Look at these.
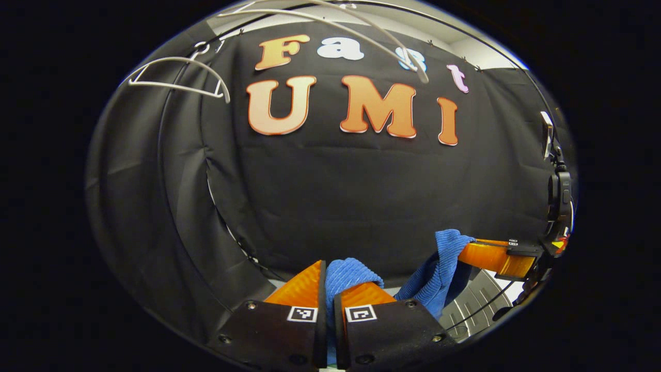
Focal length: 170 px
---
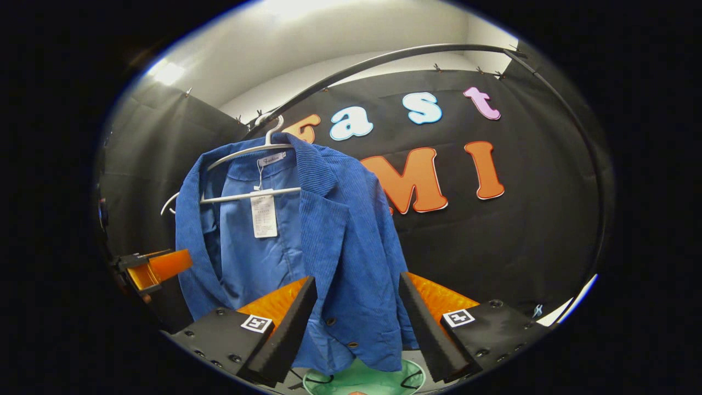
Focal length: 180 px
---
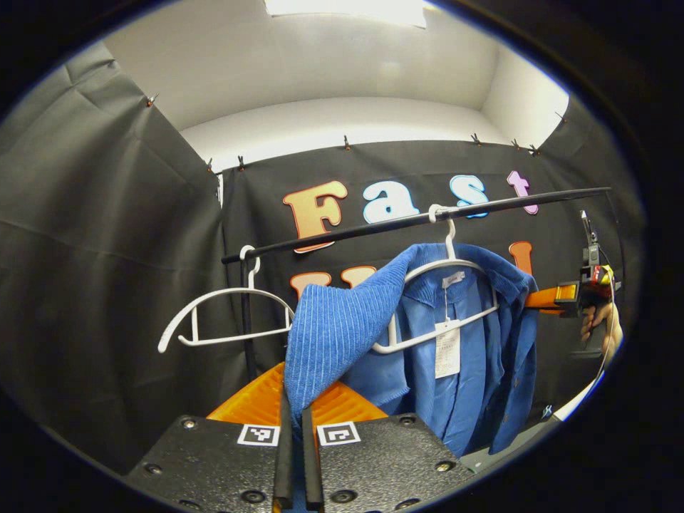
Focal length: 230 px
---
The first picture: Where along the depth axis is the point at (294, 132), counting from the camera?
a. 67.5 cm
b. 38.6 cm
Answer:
a
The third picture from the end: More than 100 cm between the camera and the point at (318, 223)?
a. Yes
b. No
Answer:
b
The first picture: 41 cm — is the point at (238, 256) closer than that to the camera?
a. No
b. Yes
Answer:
a
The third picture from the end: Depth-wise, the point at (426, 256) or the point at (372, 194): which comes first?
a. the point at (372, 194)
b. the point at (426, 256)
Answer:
a
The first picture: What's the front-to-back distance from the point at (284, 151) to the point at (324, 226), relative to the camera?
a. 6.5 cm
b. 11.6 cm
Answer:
b
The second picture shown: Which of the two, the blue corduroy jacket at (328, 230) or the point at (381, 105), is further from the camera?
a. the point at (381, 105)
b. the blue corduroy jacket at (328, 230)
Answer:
a
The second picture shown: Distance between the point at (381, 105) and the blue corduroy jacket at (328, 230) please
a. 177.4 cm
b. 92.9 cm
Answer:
b
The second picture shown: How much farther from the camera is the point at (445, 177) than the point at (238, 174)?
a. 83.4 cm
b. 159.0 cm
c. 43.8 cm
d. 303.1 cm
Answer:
c
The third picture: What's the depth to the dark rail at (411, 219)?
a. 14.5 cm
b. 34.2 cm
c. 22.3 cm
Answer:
b
